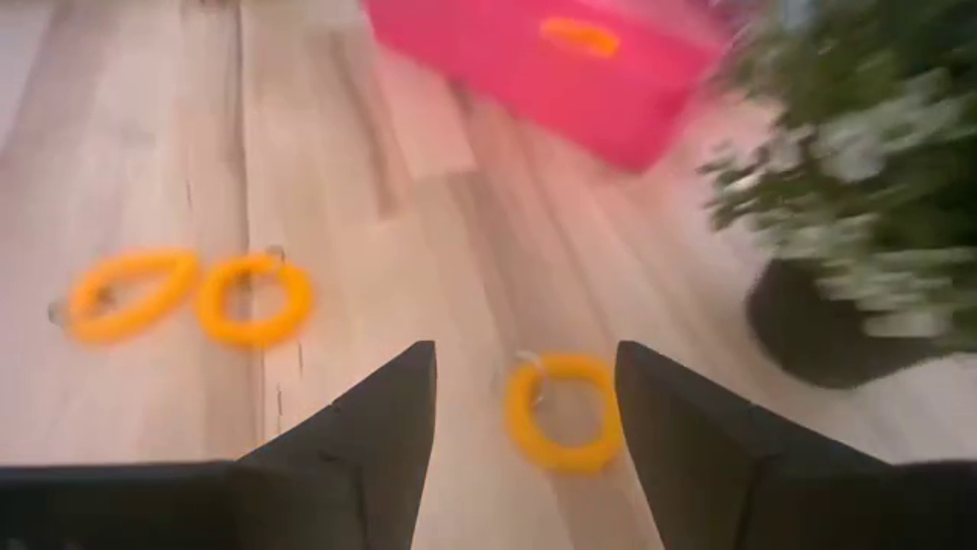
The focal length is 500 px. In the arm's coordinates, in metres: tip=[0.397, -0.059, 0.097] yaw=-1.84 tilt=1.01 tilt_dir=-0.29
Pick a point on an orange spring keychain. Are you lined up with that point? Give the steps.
Orange spring keychain: at (564, 411)
Going straight down, the gripper lands at: (504, 485)
Error right in the picture ≈ 0.026 m
Error up in the picture ≈ 0.031 m
Picture right, in the arm's axes = (cos(yaw), sin(yaw)) = (cos(-1.84), sin(-1.84)) = (-0.266, -0.964)
Picture up, in the arm's axes = (-sin(yaw), cos(yaw)) = (0.964, -0.266)
Move = error right · picture right + error up · picture up = 0.026 · (-0.266, -0.964) + 0.031 · (0.964, -0.266) = (0.023, -0.033) m
New position = tip + move = (0.397, -0.059) + (0.023, -0.033) = (0.420, -0.092) m
Length of the move = √(0.023² + (-0.033)²) = 0.040 m
Lined up (within 0.02 m)? 0.040 ≥ 0.02, so no
